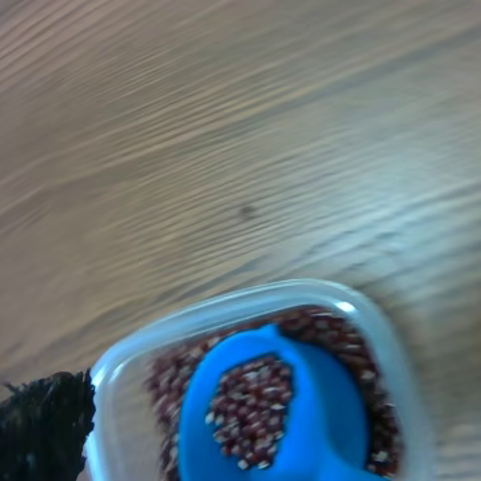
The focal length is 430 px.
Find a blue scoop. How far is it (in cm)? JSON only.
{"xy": [324, 448], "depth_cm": 16.6}
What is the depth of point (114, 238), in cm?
29.9
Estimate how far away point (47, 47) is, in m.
0.33
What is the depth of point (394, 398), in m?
0.17
